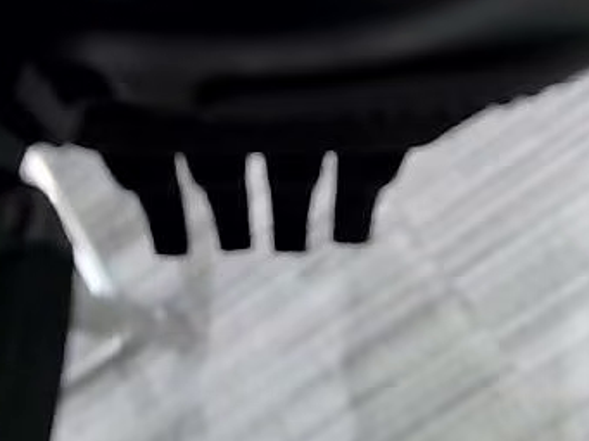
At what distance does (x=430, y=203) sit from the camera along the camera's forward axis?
0.64 metres

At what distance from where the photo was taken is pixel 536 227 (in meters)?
0.61

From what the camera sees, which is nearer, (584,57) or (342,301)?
(584,57)

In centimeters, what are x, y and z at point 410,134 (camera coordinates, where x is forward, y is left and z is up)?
(7.9, -1.7, 1.3)

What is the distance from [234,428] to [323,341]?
5.90 inches

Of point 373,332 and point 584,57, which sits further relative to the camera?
point 373,332

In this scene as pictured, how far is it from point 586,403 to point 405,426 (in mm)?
191

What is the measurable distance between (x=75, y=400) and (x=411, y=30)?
710 millimetres

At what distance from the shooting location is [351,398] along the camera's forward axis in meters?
0.59

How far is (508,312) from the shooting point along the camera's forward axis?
59.1cm

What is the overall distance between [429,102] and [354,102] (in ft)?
0.03

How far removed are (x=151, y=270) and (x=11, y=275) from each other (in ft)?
2.10

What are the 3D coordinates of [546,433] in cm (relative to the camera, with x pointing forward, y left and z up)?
(55.4, -27.0, -22.8)

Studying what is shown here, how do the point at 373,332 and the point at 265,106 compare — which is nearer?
the point at 265,106

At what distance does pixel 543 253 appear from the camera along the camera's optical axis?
602mm

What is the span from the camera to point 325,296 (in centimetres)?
62.9

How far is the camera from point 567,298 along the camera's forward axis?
0.59 m

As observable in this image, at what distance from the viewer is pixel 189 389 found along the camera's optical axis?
2.058ft

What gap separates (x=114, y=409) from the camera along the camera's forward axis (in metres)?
0.64

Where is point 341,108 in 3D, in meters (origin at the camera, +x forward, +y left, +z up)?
(0.067, -0.006, 0.014)

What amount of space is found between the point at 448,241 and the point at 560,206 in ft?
0.42
